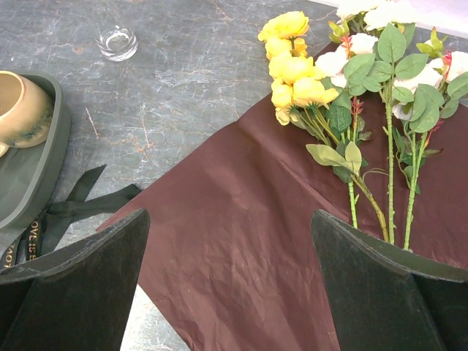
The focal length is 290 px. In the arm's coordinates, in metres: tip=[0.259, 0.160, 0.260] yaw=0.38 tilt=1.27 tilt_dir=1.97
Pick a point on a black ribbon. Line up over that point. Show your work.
Black ribbon: pixel (42, 234)
Spot straight below the gripper: (243, 265)
Offset right in the image ≈ -0.282 m
Offset up in the image ≈ 0.045 m
Image right, in the arm's axes = (cos(yaw), sin(yaw)) = (cos(0.38), sin(0.38)) = (0.929, 0.371)
Image up, in the arm's axes = (-sin(yaw), cos(yaw)) = (-0.371, 0.929)
Move = offset right × image right + offset up × image up = -0.282 × (0.929, 0.371) + 0.045 × (-0.371, 0.929) = (-0.279, -0.063) m
Target = tip + move = (0.259, 0.160) + (-0.279, -0.063) = (-0.020, 0.097) m
Distance to move = √((-0.279)² + (-0.063)²) = 0.286 m
Already lined up (within 0.02 m)? 0.286 ≥ 0.02, so no
